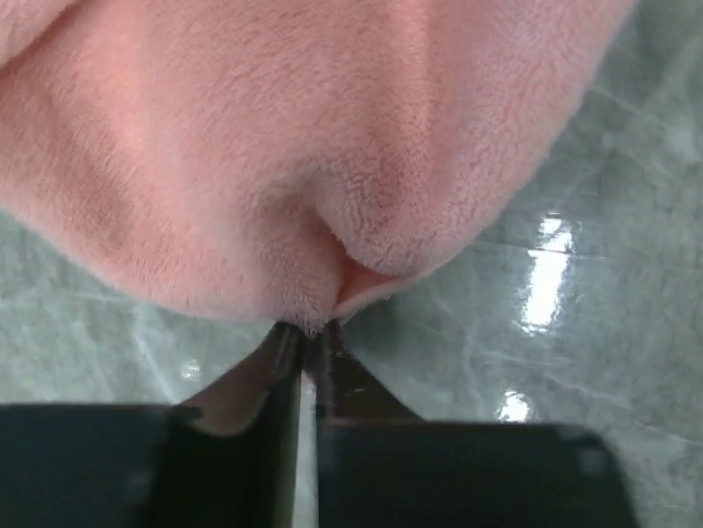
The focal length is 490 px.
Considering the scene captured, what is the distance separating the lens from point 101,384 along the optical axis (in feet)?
0.58

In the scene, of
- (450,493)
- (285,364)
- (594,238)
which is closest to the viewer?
(450,493)

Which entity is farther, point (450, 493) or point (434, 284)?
point (434, 284)

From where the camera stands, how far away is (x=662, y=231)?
0.454 ft

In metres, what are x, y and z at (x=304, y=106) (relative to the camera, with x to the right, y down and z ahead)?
(-0.011, -0.038, 0.118)

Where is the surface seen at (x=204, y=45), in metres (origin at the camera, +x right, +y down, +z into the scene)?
(-0.035, -0.052, 0.115)

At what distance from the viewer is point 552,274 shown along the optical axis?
145 millimetres

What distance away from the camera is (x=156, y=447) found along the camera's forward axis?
0.03 m

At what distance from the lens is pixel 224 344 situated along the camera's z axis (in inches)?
6.49

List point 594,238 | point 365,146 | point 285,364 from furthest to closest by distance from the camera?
1. point 594,238
2. point 365,146
3. point 285,364

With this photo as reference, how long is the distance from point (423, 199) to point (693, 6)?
8.3 centimetres

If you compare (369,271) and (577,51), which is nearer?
(577,51)

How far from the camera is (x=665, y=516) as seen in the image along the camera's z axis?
15.8 cm

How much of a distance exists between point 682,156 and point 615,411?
76mm

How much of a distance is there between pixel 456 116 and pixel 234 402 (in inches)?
3.17

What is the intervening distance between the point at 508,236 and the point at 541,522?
0.12 meters

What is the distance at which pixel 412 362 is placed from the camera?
0.16 meters

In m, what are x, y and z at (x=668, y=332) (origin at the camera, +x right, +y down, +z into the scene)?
(0.091, 0.020, 0.145)

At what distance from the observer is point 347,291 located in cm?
13.5

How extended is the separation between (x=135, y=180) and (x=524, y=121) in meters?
0.10

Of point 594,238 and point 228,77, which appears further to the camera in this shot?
point 594,238

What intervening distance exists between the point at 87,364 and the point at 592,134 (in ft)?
0.59

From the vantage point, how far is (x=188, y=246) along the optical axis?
0.425 feet
